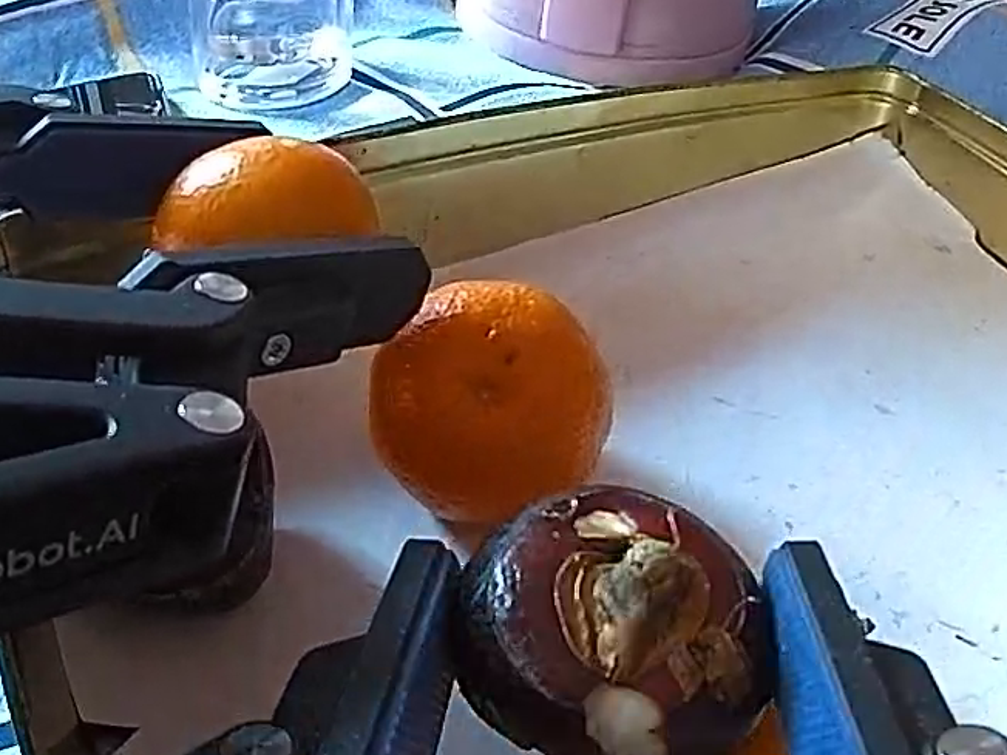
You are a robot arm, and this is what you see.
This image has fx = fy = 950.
### If the robot collected items in top-down order as shown in the photo, which of the small orange seen at column 495, row 391 or the bumpy dark brown fruit seen at column 613, row 635 would be collected later?
The bumpy dark brown fruit

### Suppose a person claims the small orange seen at column 495, row 391 is farther from the lens than the bumpy dark brown fruit seen at column 613, row 635. Is that person right or wrong?
Right

### For the small orange seen at column 495, row 391 and the bumpy dark brown fruit seen at column 613, row 635 to be equally far from the camera by moving only the bumpy dark brown fruit seen at column 613, row 635, should the bumpy dark brown fruit seen at column 613, row 635 go toward the camera or away from the camera?
Away from the camera

